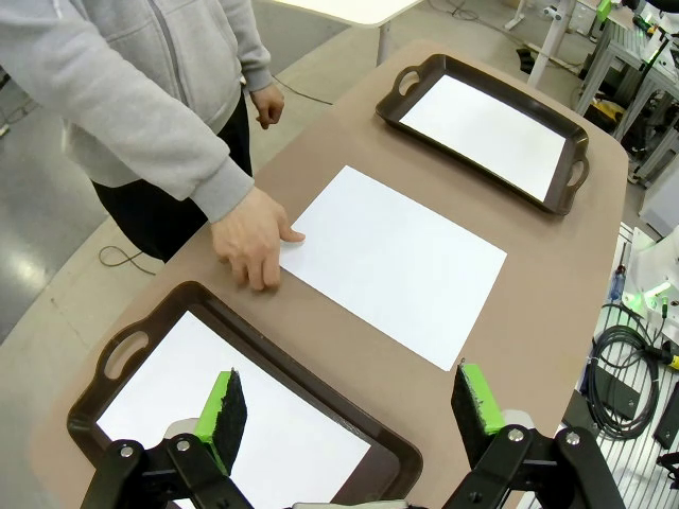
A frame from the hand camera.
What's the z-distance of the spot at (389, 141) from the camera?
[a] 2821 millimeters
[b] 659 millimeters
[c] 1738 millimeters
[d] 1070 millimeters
[b]
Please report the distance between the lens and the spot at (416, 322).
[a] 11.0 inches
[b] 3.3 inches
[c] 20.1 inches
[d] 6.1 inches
[c]
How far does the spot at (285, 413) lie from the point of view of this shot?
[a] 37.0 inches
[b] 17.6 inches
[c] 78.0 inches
[b]
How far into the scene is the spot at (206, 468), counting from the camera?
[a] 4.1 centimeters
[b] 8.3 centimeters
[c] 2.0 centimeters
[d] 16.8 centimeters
[b]
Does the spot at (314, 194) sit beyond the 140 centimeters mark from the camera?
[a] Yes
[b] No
[b]
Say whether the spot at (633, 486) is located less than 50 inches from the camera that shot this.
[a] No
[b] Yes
[b]
